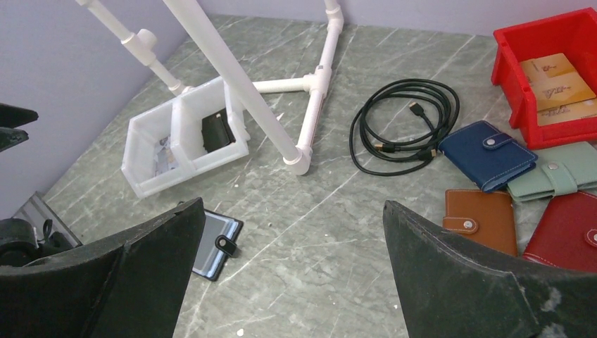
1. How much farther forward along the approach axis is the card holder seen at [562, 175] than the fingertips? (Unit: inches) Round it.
6 inches
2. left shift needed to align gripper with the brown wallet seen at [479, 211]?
no
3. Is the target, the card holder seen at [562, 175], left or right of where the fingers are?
right
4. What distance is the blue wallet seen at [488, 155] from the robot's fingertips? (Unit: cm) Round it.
35 centimetres
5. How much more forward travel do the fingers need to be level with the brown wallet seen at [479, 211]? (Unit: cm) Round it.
12 centimetres
